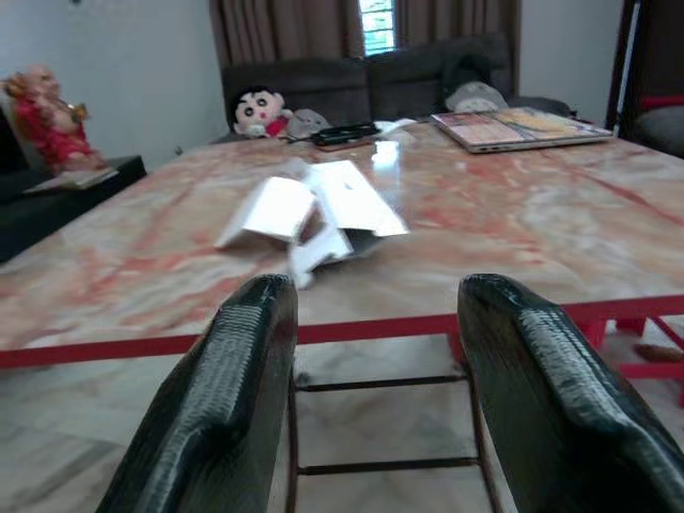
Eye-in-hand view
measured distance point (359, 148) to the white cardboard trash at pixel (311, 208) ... 46 cm
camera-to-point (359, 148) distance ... 90 cm
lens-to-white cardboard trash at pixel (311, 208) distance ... 48 cm
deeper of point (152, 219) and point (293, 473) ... Point (293, 473)
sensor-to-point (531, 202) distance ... 52 cm
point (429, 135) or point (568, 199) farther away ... Point (429, 135)
